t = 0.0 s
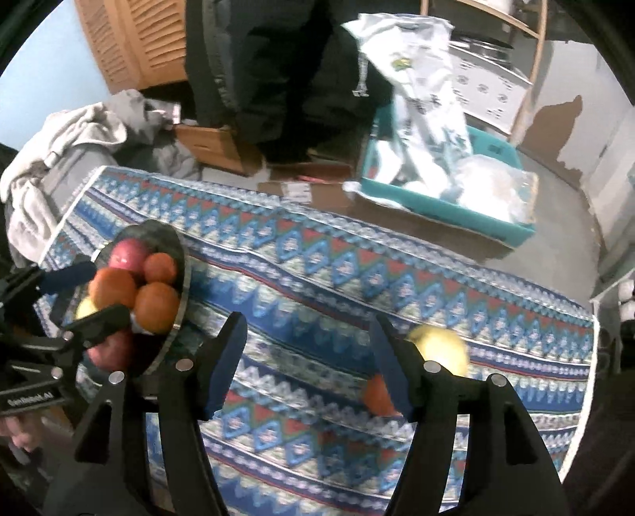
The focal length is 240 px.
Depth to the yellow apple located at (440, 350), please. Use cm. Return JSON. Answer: {"value_cm": 18.2}
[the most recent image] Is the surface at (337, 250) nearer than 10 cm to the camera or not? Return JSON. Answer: {"value": false}
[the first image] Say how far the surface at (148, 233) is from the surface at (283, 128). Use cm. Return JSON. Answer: {"value_cm": 36.5}
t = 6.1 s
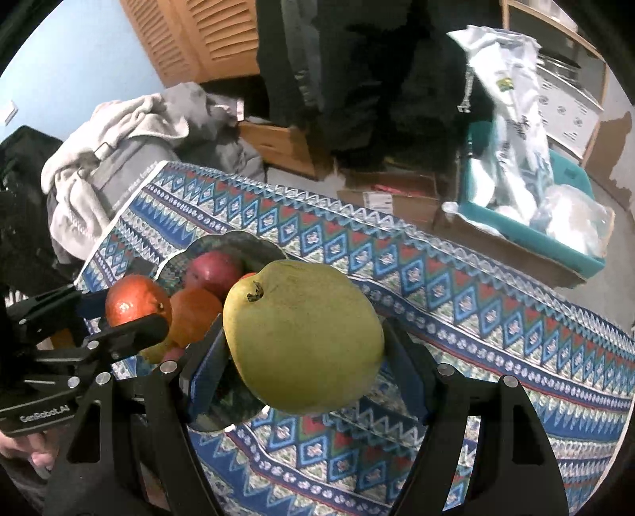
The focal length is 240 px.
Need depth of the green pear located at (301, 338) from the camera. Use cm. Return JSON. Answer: {"value_cm": 8.2}
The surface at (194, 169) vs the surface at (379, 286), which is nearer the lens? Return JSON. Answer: {"value": "surface at (379, 286)"}
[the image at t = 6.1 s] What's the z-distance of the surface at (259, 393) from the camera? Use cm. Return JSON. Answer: {"value_cm": 8.8}
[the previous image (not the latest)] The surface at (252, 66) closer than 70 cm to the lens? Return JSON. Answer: {"value": true}
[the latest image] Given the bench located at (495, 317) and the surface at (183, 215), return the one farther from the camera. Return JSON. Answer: {"value": "surface at (183, 215)"}
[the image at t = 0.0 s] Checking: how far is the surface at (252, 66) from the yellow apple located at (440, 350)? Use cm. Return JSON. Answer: {"value_cm": 50.4}
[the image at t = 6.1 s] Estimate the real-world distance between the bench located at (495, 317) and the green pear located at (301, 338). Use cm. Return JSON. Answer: {"value_cm": 24.9}
